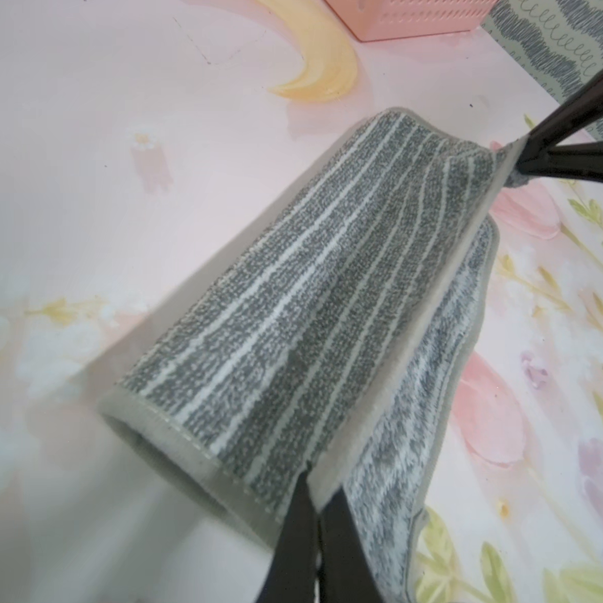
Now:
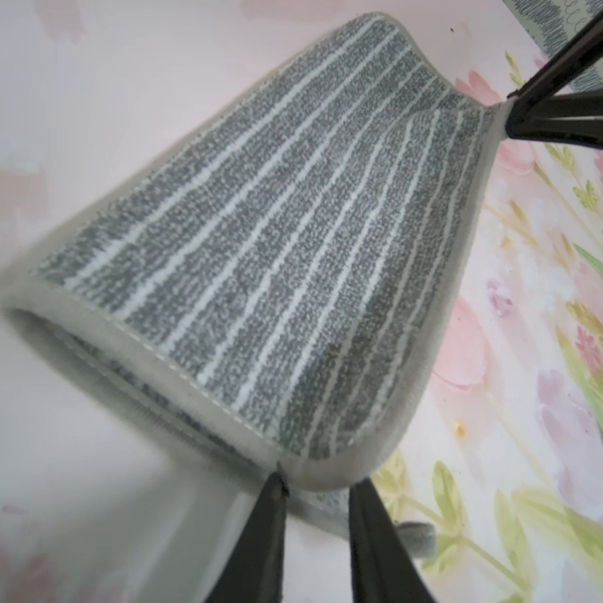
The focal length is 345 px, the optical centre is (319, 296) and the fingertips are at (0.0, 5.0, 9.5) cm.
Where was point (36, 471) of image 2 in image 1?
[154, 566]
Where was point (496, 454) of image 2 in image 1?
[542, 532]
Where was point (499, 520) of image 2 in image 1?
[548, 600]
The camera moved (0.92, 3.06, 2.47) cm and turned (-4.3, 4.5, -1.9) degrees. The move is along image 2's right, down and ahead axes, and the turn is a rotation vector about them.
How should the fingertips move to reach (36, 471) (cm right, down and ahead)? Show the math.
Match in image 1: (154, 566)
Lens distortion: small
With the camera's turn undone = (154, 566) rotated by (4.3, -4.5, 1.9) degrees = (121, 531)
Disparity in x = 121 - 36 = 85 px
Pixels from centre = 121 - 319 = -198 px
Depth = (focal length × move right - pixels from centre × move ahead) / disparity = (345 × 0.92 - (-198) × 2.47) / 85 = (317.4 - (-489.06)) / 85 = 806.46 / 85 = 9.5 cm
Right of the camera ≈ -7.8 cm
Down from the camera ≈ 4.5 cm
Offset = (right, down, depth) - fingertips = (-7.8, 4.5, 9.5) - (0.0, 5.0, 9.5) = (-7.8, -0.5, 0.0) cm
Is that point where the fingertips would close? no
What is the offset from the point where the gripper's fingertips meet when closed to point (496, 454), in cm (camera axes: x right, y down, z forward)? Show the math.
Match in image 1: (542, 532)
Lens distortion: small, but non-square pixels can throw off triangulation
Depth by eye ≈ 16.8 cm
Right of the camera ≈ 8.7 cm
Down from the camera ≈ 7.3 cm
Offset = (right, down, depth) - fingertips = (8.7, 7.3, 16.8) - (0.0, 5.0, 9.5) = (8.7, 2.3, 7.3) cm
Is that point where the fingertips would close? no
